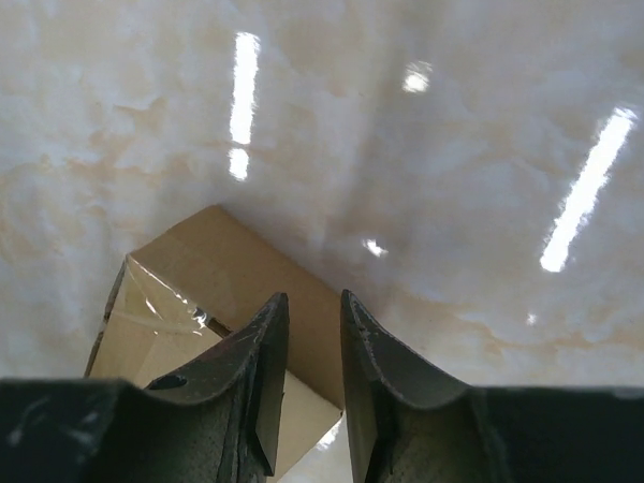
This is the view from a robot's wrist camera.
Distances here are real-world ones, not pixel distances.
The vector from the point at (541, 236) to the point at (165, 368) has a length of 14.7 centimetres.
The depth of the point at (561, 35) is 12.4 centimetres.
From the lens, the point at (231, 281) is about 16.0 centimetres away.
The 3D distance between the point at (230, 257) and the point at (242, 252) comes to 0.6 centimetres.
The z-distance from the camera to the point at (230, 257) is 16.9 centimetres.
